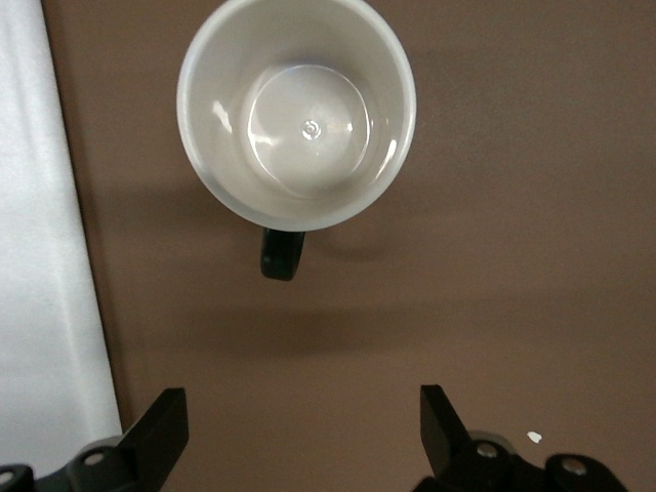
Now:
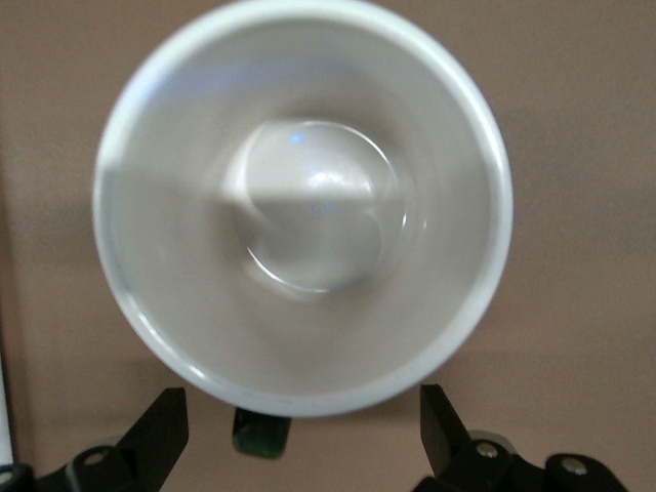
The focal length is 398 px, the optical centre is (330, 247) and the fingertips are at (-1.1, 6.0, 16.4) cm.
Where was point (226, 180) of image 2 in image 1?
[242, 111]
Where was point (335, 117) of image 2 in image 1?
[318, 61]
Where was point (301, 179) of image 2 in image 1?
[296, 108]
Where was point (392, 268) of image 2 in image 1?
[363, 169]
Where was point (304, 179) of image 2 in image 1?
[298, 108]
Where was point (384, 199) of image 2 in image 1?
[357, 120]
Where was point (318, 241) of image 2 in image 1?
[310, 153]
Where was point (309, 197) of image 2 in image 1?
[302, 120]
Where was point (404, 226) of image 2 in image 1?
[371, 139]
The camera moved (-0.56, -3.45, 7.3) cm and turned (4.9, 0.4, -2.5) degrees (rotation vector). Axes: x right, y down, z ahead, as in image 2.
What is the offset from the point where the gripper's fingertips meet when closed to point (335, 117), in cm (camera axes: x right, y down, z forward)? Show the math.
Match in image 1: (318, 61)
Lens distortion: small, but the parallax is too slight for a reliable depth
Depth ≈ 15.8 cm
Right of the camera = (x − centre x) × depth / focal length = (335 − 330) × 15.8 / 398 = 0.2 cm
Down from the camera = (y − centre y) × depth / focal length = (117 − 247) × 15.8 / 398 = -5.2 cm
Offset = (right, down, depth) − fingertips = (0.2, -5.2, 15.8) − (-1.1, 6.0, 16.4) = (1.3, -11.2, -0.6) cm
Is that point where the fingertips would close? no
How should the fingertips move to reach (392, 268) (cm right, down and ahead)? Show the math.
Match in image 1: (363, 169)
Lens distortion: small
Without the rotation = (363, 169) rotated by (-4.9, -0.4, 2.5) degrees = (362, 205)
Disparity in y = 205 − 268 = -63 px
Pixels from centre = 205 − 247 = -42 px
Depth = (focal length × move down − pixels from centre × move ahead) / disparity = (398 × (-3.45) − (-42) × 7.3) / (-63) = (-1373.1 − (-306.6)) / (-63) = -1066.5 / (-63) = 16.9 cm
Right of the camera = (x − centre x) × depth / focal length = (392 − 330) × 16.9 / 398 = 2.6 cm
Down from the camera = (y − centre y) × depth / focal length = (268 − 247) × 16.9 / 398 = 0.9 cm
Offset = (right, down, depth) − fingertips = (2.6, 0.9, 16.9) − (-1.1, 6.0, 16.4) = (3.7, -5.1, 0.5) cm
Is that point where the fingertips would close? no
